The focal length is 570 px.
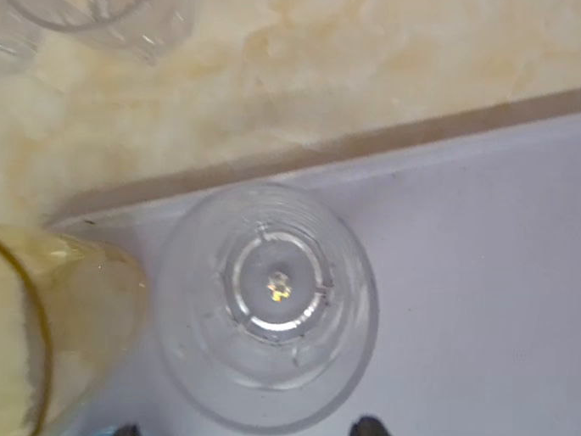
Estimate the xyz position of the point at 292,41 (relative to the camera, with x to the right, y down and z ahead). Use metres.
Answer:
(0.000, -0.092, 0.306)

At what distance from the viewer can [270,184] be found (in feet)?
0.995

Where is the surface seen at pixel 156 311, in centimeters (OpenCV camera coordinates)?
(-7.2, 4.4, 30.7)

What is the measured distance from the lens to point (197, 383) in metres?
0.306

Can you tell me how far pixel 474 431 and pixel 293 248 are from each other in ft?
0.385

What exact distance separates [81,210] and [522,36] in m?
0.253

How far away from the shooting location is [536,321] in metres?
0.299

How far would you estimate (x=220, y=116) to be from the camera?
0.308 metres

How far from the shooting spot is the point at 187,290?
306mm

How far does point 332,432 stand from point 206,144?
0.151 metres

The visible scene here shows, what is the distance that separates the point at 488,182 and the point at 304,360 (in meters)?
0.126

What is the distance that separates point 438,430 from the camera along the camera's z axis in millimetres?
301

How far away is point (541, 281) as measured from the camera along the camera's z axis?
11.75 inches

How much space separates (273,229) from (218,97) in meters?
0.074

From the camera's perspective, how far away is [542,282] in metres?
0.298

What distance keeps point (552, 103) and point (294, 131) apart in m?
0.133

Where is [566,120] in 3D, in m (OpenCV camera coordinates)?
(0.137, -0.048, 0.295)

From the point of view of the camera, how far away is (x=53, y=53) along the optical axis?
0.313 metres
